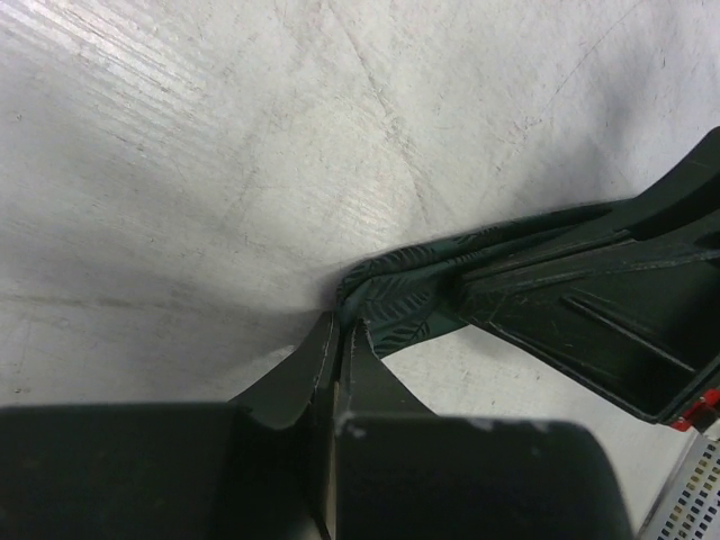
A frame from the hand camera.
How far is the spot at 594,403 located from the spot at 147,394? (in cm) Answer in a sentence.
The Euclidean distance from the spot at 594,403 to the spot at 147,394 measures 31.1 centimetres.
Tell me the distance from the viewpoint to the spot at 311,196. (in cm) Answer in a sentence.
The range from the camera to the spot at 311,196 is 13.4 centimetres.
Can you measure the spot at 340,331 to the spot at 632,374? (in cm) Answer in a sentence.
The Euclidean distance from the spot at 340,331 to the spot at 632,374 measures 10.8 centimetres.
